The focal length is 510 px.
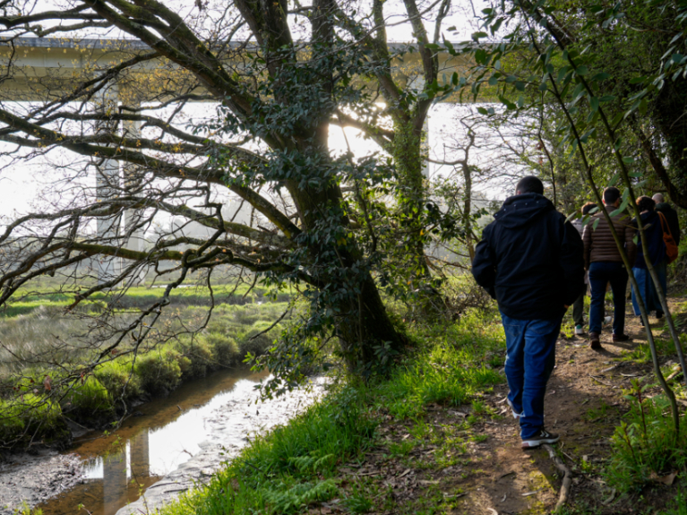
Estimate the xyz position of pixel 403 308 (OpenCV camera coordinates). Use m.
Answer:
(1.11, 0.96, 9.73)

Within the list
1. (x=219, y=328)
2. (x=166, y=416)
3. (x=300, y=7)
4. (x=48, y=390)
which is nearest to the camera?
(x=48, y=390)

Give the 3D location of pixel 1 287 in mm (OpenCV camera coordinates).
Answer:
(-4363, 387, 6232)

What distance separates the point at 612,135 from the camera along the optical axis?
2.77 metres

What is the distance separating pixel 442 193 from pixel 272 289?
11.0 feet

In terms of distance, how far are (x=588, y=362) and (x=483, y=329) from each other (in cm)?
277

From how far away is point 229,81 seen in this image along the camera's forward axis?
22.6 feet

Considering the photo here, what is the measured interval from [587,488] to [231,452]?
20.5ft

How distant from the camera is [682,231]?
1084 centimetres

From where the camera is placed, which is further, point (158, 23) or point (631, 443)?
point (158, 23)

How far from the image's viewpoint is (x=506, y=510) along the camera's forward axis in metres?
3.47

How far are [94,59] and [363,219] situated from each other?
19.5 ft

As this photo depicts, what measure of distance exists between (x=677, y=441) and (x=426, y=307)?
5.90 metres

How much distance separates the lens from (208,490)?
500cm

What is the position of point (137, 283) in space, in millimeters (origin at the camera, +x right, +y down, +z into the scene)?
(-2735, 343, 6609)

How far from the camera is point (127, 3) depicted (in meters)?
6.86

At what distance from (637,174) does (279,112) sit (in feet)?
14.0

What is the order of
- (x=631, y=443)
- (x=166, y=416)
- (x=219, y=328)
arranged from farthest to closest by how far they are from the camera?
1. (x=219, y=328)
2. (x=166, y=416)
3. (x=631, y=443)

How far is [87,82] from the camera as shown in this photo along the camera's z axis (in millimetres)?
6900

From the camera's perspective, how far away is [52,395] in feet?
18.6

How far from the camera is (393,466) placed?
172 inches

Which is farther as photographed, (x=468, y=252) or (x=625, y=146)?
(x=468, y=252)

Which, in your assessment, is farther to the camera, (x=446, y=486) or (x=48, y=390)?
(x=48, y=390)
